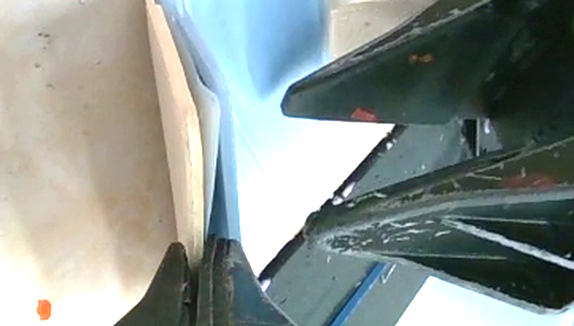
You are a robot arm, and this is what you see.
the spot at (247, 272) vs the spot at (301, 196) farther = the spot at (301, 196)
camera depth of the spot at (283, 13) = 22.2 centimeters
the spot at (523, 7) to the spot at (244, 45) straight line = 8.0 centimeters
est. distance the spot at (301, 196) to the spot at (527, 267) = 9.1 centimeters
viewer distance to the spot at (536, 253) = 19.9 centimeters
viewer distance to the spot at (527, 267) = 21.1 centimeters
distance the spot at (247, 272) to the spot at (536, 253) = 10.5 centimeters
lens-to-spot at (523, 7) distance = 20.3 centimeters
